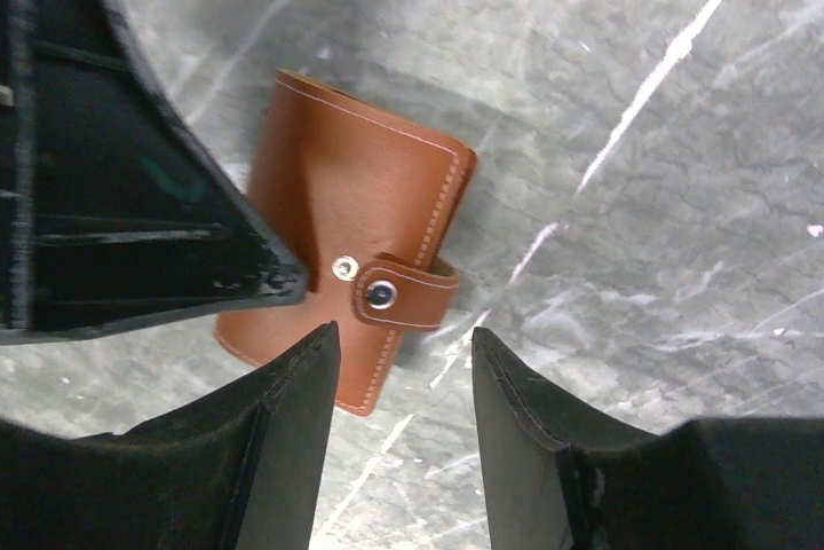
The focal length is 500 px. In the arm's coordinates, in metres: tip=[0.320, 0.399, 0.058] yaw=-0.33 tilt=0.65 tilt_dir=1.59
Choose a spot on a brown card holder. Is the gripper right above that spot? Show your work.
Brown card holder: pixel (361, 177)
Going straight down, the gripper lands at: (417, 316)
Error right in the image ~ -0.018 m
Error up in the image ~ 0.046 m
Image right, in the arm's axes = (cos(yaw), sin(yaw)) = (cos(-0.33), sin(-0.33)) = (0.946, -0.324)
Image up, in the arm's axes = (-sin(yaw), cos(yaw)) = (0.324, 0.946)
Move = error right * image right + error up * image up = -0.018 * (0.946, -0.324) + 0.046 * (0.324, 0.946) = (-0.002, 0.049) m
New position = tip + move = (0.320, 0.399) + (-0.002, 0.049) = (0.318, 0.448) m
Distance to move = sqrt((-0.002)**2 + 0.049**2) = 0.049 m
Lined up (within 0.02 m)? 0.049 >= 0.02, so no
